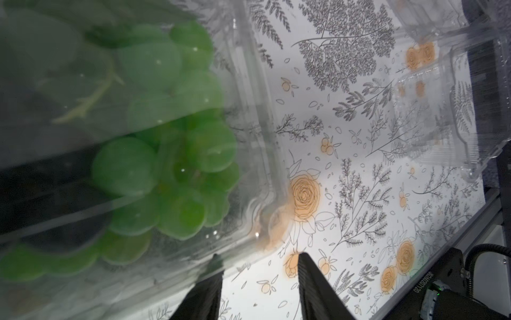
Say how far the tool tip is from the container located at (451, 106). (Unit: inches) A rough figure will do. 15 in
